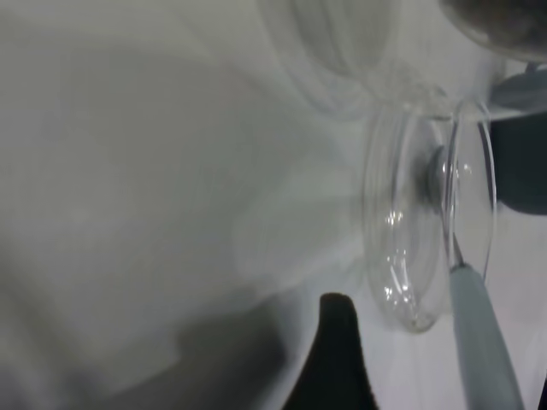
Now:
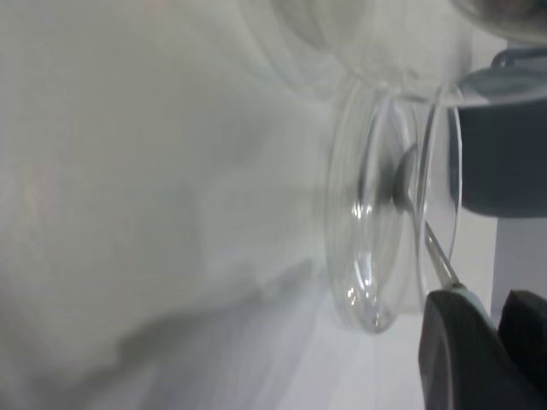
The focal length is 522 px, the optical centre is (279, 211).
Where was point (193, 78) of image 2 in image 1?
[239, 115]
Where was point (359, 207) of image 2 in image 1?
[391, 212]
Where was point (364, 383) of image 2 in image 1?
[412, 379]
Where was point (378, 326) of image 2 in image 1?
[419, 326]
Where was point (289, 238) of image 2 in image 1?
[328, 243]
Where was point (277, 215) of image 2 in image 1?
[316, 223]
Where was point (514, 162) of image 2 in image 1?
out of view
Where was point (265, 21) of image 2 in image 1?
[296, 61]
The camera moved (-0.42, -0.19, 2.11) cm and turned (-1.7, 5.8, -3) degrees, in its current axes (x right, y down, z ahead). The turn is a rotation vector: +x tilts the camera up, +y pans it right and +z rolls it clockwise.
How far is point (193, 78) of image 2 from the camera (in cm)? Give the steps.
Same point in image 1: (239, 115)
Lens distortion: small
Corrected for the turn = (239, 115) rotated by (1.7, -5.8, 3) degrees = (190, 94)
Shift in y = 94 - 78 = 16 px
Pixels from centre = 94 - 211 = -117 px
Depth = (focal length * move down - pixels from centre * move ahead) / shift = (522 * (-0.19) - (-117) * 2.11) / 16 = (-99.18 - (-246.87)) / 16 = 147.69 / 16 = 9.2 cm
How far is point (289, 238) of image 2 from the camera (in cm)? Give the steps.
Same point in image 1: (328, 243)
Lens distortion: small
Corrected for the turn = (328, 243) rotated by (1.7, -5.8, 3) degrees = (274, 228)
Shift in x = 274 - 289 = -15 px
Pixels from centre = 274 - 279 = -5 px
Depth = (focal length * move right - pixels from centre * move ahead) / shift = (522 * (-0.42) - (-5) * 2.11) / (-15) = (-219.24 - (-10.55)) / (-15) = -208.69 / (-15) = 13.9 cm
